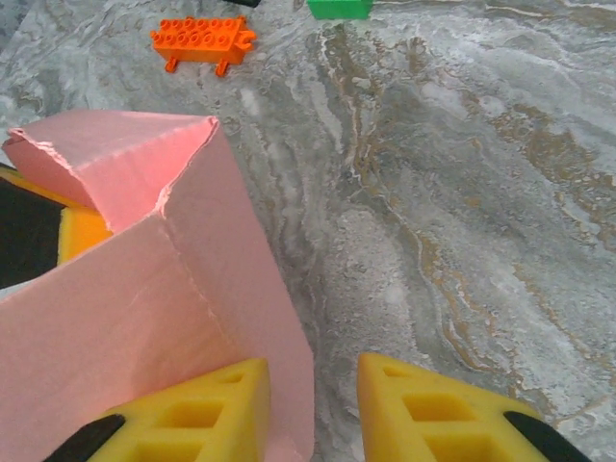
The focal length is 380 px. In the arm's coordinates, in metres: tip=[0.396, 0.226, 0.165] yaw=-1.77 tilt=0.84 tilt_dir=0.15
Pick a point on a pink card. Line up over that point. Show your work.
Pink card: pixel (180, 297)
Going straight down, the gripper lands at: (401, 365)
Error right in the picture: about -0.017 m
Error up in the picture: about 0.016 m
Picture right, in the arm's axes = (cos(yaw), sin(yaw)) = (cos(-1.77), sin(-1.77)) = (-0.198, -0.980)
Picture up, in the arm's axes = (-sin(yaw), cos(yaw)) = (0.980, -0.198)
Move = error right * picture right + error up * picture up = -0.017 * (-0.198, -0.980) + 0.016 * (0.980, -0.198) = (0.019, 0.013) m
Goal = tip + move = (0.396, 0.226) + (0.019, 0.013) = (0.415, 0.239) m
Distance to move = sqrt(0.019^2 + 0.013^2) = 0.023 m
Lined up before moving (within 0.02 m)? 0.023 >= 0.02, so no
